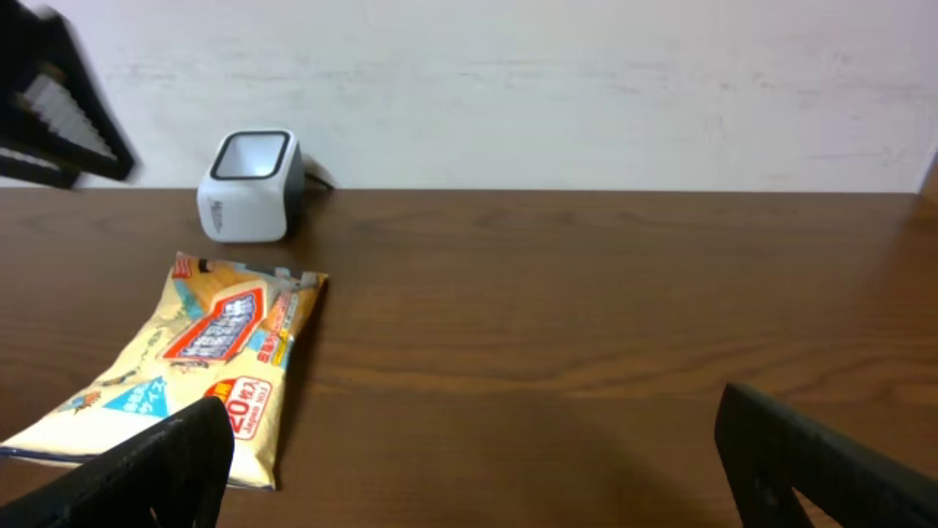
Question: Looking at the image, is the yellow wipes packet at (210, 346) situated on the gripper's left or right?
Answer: left

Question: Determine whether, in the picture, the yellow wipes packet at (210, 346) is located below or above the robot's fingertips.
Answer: above

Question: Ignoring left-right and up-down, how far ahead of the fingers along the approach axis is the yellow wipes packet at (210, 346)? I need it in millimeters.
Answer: 181mm

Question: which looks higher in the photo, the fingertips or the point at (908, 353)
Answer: the point at (908, 353)

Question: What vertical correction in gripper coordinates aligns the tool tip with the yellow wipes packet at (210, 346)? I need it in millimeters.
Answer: down: 105mm

